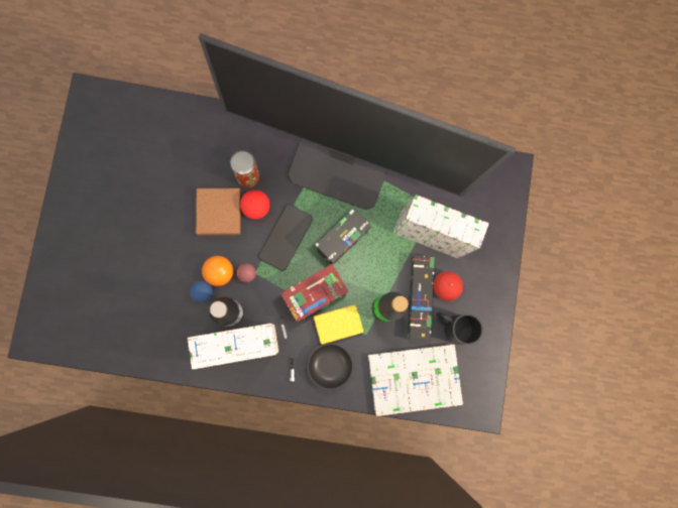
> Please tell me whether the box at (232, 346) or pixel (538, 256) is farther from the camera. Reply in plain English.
Pixel (538, 256), it's more distant.
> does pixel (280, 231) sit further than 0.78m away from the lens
yes
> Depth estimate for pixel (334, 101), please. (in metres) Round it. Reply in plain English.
It's roughly 1.1m from the lens.
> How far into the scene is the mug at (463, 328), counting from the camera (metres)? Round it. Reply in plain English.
I'd estimate 1.5m.
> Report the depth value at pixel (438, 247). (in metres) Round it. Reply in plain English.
Roughly 1.4m from the viewpoint.
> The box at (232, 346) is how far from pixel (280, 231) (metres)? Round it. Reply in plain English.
Best guess: 0.3m.
